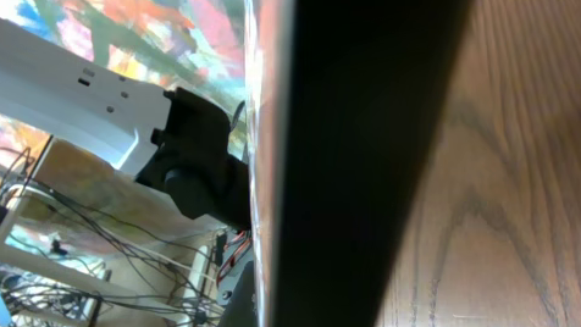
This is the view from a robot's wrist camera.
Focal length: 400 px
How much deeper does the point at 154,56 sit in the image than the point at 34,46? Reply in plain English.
The difference in camera distance, the point at 154,56 minus the point at 34,46, is 76.1 centimetres.
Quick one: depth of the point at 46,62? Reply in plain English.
As far as I can tell, the point at 46,62 is 26.4 centimetres from the camera.
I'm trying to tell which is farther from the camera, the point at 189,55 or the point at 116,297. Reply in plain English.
Between the point at 189,55 and the point at 116,297, the one lying at greater depth is the point at 116,297.
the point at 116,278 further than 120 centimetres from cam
Yes
